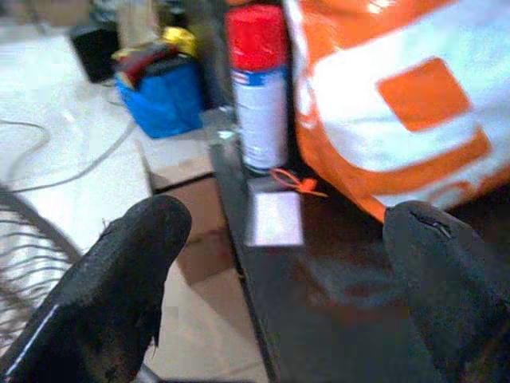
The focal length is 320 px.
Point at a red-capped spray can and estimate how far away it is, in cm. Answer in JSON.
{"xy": [257, 41], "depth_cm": 30.6}
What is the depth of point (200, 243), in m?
0.803
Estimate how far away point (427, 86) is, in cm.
23.7
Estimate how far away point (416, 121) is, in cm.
25.2
